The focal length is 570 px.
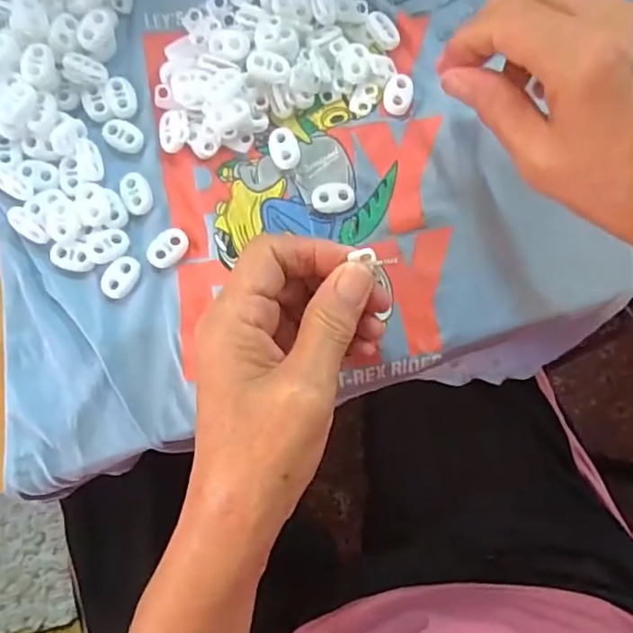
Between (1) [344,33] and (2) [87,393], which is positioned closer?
(2) [87,393]

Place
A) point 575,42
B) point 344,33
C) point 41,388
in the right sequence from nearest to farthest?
1. point 575,42
2. point 41,388
3. point 344,33

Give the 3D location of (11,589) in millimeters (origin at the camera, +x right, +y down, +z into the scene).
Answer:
(-392, 351, 736)

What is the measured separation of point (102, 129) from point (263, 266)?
13.9 centimetres

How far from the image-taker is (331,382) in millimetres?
228

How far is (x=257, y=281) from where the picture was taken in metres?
0.235

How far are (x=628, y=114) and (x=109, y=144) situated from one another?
9.66 inches

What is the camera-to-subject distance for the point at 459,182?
31.0 centimetres

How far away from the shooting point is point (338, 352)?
0.771 feet

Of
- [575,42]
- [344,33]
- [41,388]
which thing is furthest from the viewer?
[344,33]

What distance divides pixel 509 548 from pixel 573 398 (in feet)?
1.498

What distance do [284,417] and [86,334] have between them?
0.128 metres

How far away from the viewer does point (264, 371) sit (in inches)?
9.04

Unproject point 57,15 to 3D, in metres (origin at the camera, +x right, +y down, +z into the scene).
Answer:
(-0.137, -0.158, 0.302)

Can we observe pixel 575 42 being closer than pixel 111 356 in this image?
Yes

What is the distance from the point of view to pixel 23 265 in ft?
0.966

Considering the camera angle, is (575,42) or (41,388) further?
(41,388)

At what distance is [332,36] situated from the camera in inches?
12.23

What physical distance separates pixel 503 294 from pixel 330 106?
0.453ft

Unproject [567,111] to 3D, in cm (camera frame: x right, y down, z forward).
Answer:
(9.9, -8.0, 22.5)

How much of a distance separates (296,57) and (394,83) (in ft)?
0.180

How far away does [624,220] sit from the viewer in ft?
0.773

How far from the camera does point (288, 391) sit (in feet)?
0.721
